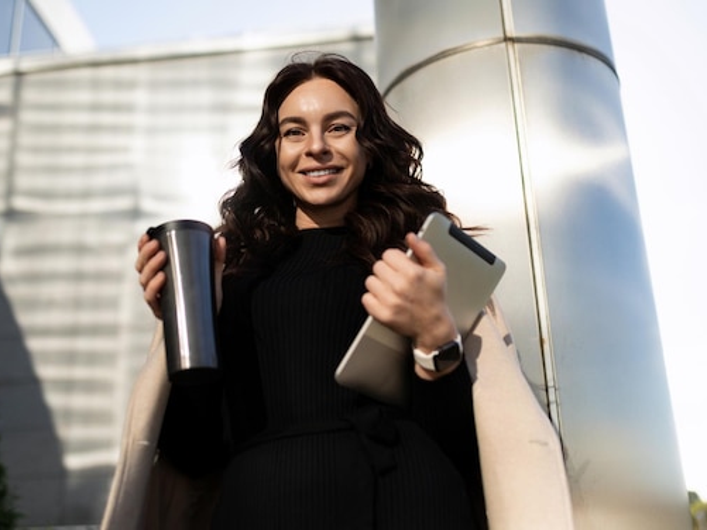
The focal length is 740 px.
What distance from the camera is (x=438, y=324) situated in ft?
4.02

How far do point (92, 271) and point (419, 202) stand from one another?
562 cm

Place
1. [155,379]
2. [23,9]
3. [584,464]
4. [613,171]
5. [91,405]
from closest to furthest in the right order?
1. [155,379]
2. [584,464]
3. [613,171]
4. [91,405]
5. [23,9]

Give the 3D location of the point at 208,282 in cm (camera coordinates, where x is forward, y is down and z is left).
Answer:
(132, 3, 26)

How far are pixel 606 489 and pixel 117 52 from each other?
633 cm

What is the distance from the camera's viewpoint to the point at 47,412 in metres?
6.54

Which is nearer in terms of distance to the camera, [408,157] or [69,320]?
[408,157]

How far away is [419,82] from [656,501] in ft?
5.59

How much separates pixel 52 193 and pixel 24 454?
2.41 metres

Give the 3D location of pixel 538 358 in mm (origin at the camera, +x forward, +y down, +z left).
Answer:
(2398, 303, -596)

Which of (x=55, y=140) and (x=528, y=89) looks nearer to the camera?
(x=528, y=89)

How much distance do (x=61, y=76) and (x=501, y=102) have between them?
19.1 ft

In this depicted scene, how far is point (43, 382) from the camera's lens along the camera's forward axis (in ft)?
21.6

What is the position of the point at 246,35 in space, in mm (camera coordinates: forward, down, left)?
(6921, -2153, 1007)

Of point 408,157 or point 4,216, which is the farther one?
point 4,216

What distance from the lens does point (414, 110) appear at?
9.43ft

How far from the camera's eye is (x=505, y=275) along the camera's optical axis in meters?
2.48

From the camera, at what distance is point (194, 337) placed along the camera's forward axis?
123cm

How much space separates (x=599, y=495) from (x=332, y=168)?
1408 millimetres

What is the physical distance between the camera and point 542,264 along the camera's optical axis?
2.47 m

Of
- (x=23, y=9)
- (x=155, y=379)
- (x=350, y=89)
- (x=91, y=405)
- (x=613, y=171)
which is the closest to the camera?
(x=155, y=379)

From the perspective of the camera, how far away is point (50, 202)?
6977 millimetres

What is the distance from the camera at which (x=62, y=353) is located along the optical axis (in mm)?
6639
